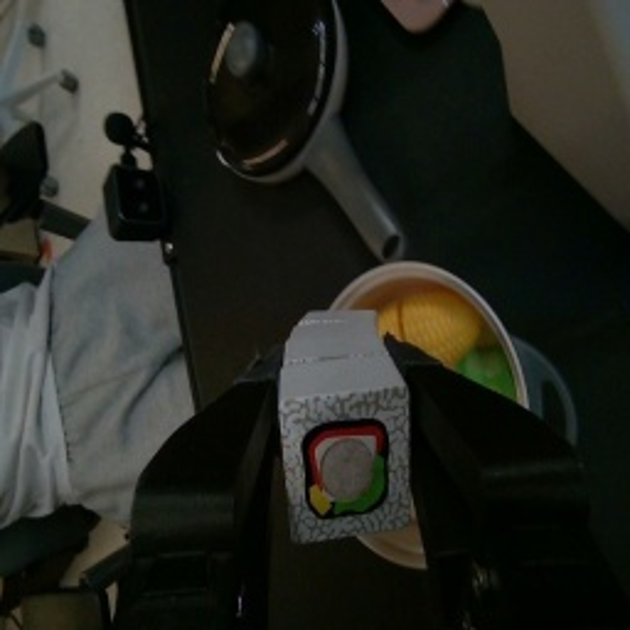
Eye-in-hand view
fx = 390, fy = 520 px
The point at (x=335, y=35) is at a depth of 25.4 cm.
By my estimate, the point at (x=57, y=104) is 166.2 cm from the camera.
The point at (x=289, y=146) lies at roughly 26.6 cm from the camera.
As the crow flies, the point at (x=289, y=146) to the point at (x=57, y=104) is 187.9 cm.
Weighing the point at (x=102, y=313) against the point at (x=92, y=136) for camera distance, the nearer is the point at (x=102, y=313).
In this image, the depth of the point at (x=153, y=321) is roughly 58.4 cm.
